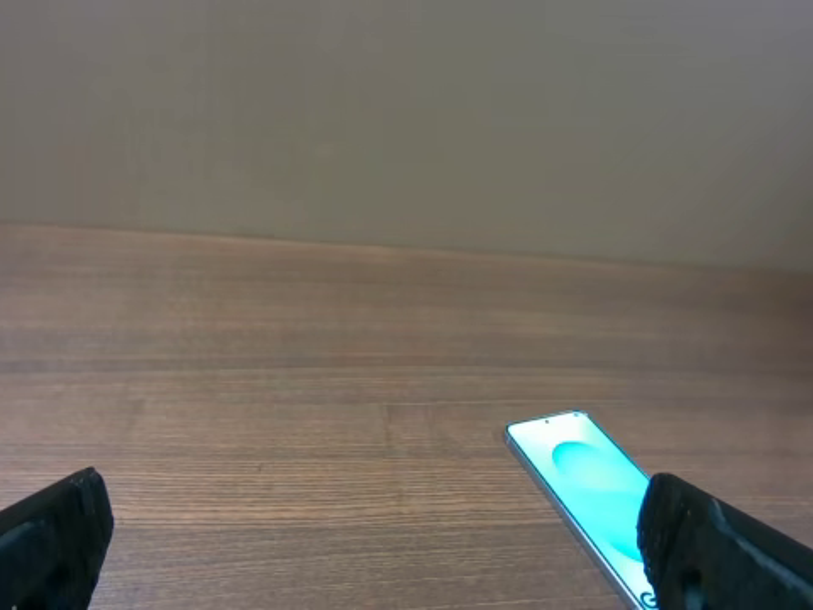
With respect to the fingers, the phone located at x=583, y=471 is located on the right.
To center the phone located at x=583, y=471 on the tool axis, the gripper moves 127 millimetres right and 174 millimetres down.
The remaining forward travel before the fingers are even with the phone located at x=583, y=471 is 195 millimetres.
